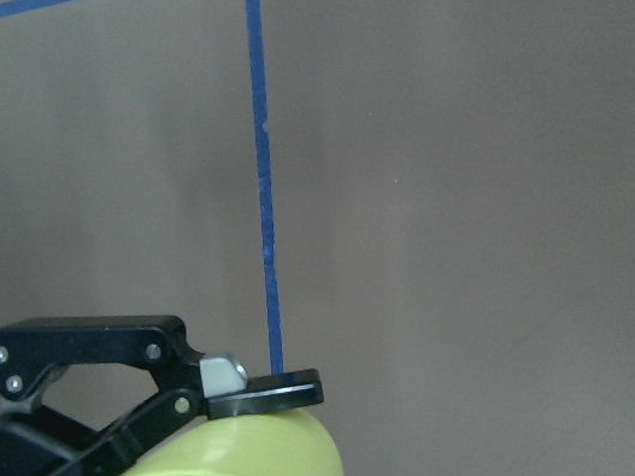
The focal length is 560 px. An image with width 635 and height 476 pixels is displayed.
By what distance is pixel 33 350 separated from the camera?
6.87 inches

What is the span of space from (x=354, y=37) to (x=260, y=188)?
109mm

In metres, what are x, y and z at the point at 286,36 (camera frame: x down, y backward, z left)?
(-0.122, -0.339, 0.019)

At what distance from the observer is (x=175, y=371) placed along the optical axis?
0.177 meters

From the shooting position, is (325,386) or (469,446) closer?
(469,446)

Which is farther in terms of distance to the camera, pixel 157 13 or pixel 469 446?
pixel 157 13

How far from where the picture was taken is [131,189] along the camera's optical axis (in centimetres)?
40.3

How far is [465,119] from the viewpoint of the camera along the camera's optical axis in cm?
30.9

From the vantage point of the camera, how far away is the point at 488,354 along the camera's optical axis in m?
0.328

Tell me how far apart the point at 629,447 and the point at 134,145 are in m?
0.363

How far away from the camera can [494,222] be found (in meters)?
0.313

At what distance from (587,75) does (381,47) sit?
0.108 metres

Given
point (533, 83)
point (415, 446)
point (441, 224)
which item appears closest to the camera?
point (533, 83)

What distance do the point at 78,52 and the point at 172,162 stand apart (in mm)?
110

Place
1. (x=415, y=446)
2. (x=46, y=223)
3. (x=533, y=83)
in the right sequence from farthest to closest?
(x=46, y=223) > (x=415, y=446) > (x=533, y=83)

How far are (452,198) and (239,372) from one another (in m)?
0.186

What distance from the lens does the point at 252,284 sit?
37.9cm

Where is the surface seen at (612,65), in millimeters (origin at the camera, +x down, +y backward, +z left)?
(-85, -280, -145)

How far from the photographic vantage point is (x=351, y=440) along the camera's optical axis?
37.3 centimetres

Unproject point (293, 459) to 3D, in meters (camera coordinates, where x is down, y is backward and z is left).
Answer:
(0.062, -0.153, 0.007)

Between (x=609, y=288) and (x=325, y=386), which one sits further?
(x=325, y=386)

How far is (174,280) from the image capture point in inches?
15.89

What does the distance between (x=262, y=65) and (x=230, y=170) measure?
0.231 feet
